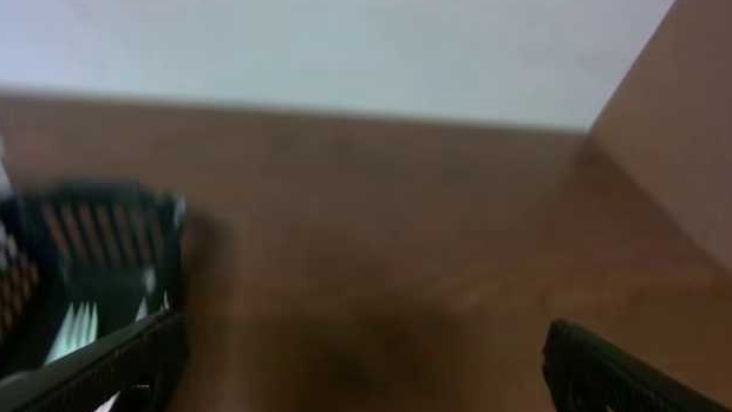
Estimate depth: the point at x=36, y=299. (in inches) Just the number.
11.5
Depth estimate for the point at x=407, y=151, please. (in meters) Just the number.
0.548
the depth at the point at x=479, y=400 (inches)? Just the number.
11.9
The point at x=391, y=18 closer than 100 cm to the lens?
Yes
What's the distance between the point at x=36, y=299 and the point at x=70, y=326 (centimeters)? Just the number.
3.9
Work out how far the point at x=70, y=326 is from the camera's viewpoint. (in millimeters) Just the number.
285
